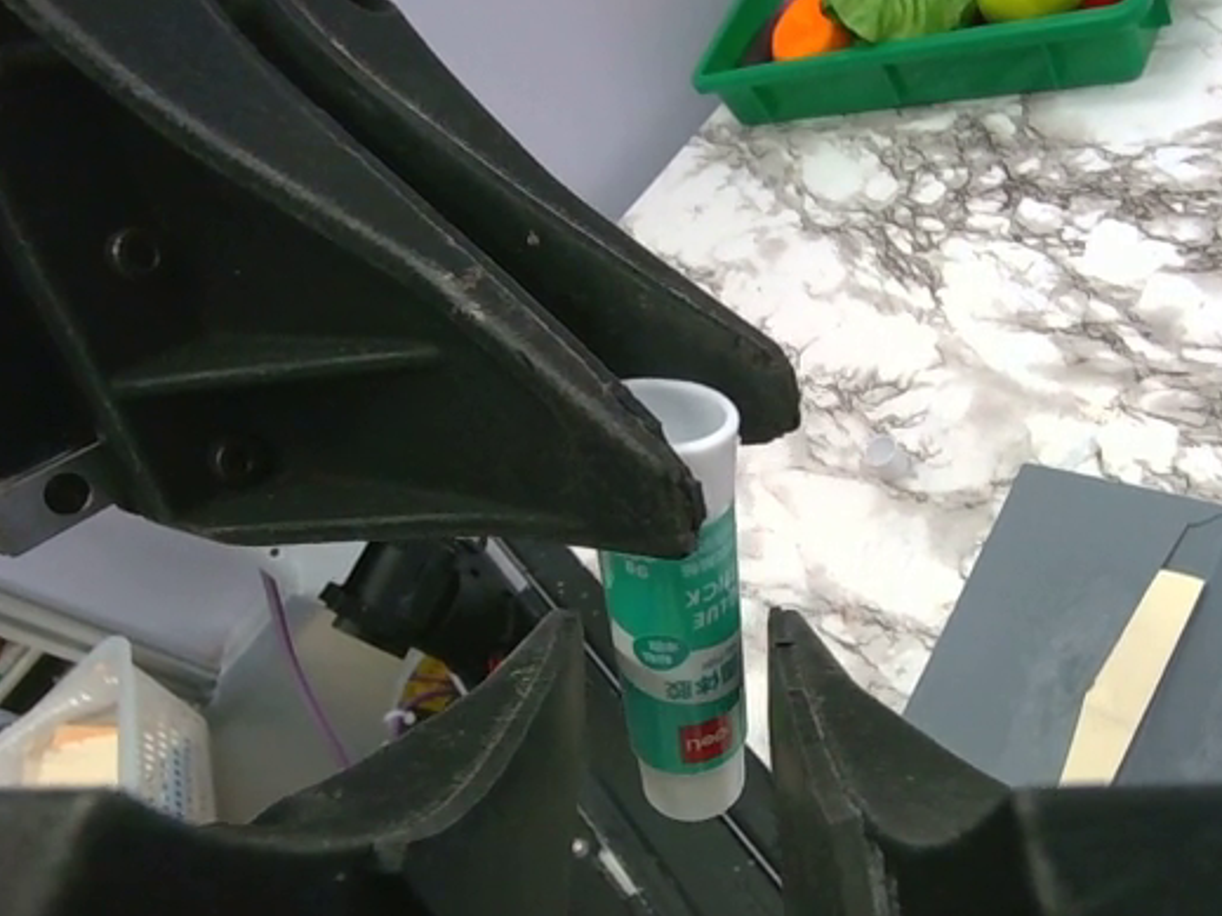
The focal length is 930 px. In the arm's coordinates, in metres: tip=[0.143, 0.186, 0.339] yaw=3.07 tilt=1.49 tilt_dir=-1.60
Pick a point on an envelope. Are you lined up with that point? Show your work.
Envelope: pixel (1044, 622)
Where the gripper would land if lowered vertically: (677, 631)
Error right in the image ≈ 0.006 m
Error up in the image ≈ 0.146 m
Image right, in the arm's axes = (cos(yaw), sin(yaw)) = (cos(3.07), sin(3.07)) = (-0.997, 0.072)
Image up, in the arm's axes = (-sin(yaw), cos(yaw)) = (-0.072, -0.997)
Move = error right × image right + error up × image up = 0.006 × (-0.997, 0.072) + 0.146 × (-0.072, -0.997) = (-0.016, -0.145) m
Target = tip + move = (0.143, 0.186) + (-0.016, -0.145) = (0.127, 0.041) m
Distance to move = √((-0.016)² + (-0.145)²) = 0.146 m
Lined up (within 0.02 m)? 0.146 ≥ 0.02, so no
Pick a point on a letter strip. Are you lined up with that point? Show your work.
Letter strip: pixel (1133, 674)
Where the gripper would land if lowered vertically: (677, 631)
Error right in the image ≈ 0.039 m
Error up in the image ≈ 0.109 m (measured in the arm's xy plane; from this camera angle, the point appears below the landing spot)
Image right, in the arm's axes = (cos(yaw), sin(yaw)) = (cos(3.07), sin(3.07)) = (-0.997, 0.072)
Image up, in the arm's axes = (-sin(yaw), cos(yaw)) = (-0.072, -0.997)
Move = error right × image right + error up × image up = 0.039 × (-0.997, 0.072) + 0.109 × (-0.072, -0.997) = (-0.047, -0.106) m
Target = tip + move = (0.143, 0.186) + (-0.047, -0.106) = (0.096, 0.080) m
Distance to move = √((-0.047)² + (-0.106)²) = 0.116 m
Lined up (within 0.02 m)? 0.116 ≥ 0.02, so no
